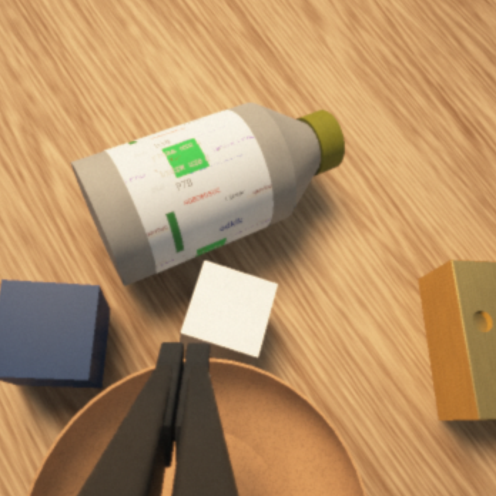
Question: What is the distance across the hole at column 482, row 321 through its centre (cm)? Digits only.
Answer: 1.0

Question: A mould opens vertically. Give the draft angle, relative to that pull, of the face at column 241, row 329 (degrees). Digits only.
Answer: 90

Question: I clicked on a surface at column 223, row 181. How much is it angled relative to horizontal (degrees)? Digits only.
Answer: 28

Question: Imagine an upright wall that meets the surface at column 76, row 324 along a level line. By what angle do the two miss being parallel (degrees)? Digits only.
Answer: 90

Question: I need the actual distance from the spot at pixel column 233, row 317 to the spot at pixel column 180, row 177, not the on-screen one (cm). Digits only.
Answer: 6.2

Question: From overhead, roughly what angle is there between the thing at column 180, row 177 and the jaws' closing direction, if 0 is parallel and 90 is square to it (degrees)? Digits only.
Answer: 28

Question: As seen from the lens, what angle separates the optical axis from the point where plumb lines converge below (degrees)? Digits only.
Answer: 25

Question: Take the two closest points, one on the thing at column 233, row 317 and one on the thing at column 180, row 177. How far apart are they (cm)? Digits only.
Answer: 0.6

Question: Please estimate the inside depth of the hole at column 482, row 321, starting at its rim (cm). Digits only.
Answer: 0.3

